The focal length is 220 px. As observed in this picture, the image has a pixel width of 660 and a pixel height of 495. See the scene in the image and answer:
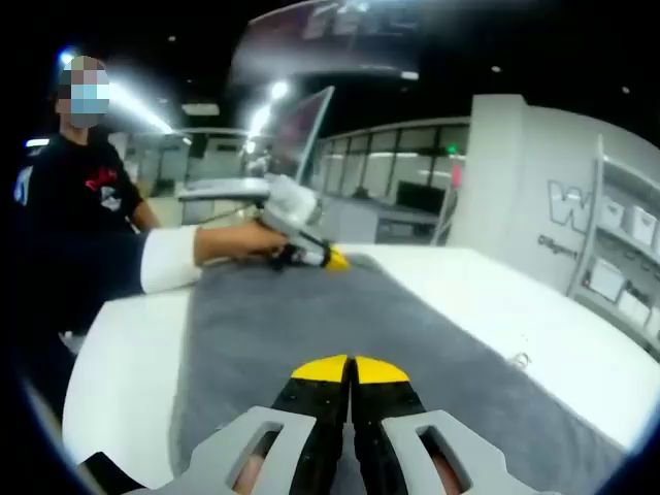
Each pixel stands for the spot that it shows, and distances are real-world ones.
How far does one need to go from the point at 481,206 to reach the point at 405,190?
151.4 cm

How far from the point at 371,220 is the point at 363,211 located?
0.14 m

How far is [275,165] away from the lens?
57.8 cm

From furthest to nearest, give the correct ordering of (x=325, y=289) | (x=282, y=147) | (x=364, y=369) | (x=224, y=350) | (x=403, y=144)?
1. (x=403, y=144)
2. (x=282, y=147)
3. (x=325, y=289)
4. (x=224, y=350)
5. (x=364, y=369)

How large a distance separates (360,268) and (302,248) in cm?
14.4

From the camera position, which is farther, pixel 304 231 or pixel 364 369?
pixel 304 231

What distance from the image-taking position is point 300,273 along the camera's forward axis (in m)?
0.36

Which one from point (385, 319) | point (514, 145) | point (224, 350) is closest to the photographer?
point (224, 350)

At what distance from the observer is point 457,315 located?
31.3cm

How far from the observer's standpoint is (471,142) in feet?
6.72

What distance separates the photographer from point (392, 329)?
0.841 feet

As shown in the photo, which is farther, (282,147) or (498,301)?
(282,147)

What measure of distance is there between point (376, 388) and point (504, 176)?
260.7 centimetres

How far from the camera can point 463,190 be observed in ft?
7.32

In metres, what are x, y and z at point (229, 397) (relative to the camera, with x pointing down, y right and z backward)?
(0.107, -0.087, -0.123)

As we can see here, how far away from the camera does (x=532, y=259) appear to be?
171.0 centimetres

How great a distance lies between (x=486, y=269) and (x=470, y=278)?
20.0 centimetres

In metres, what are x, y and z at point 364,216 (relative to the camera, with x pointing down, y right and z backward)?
(-0.403, 0.203, -2.165)

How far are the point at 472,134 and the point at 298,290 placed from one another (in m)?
2.80

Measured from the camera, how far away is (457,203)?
7.604 feet

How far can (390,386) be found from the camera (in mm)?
80

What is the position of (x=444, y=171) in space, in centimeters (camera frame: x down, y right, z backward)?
(-139.5, 165.7, -315.0)

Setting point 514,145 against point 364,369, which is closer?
point 364,369
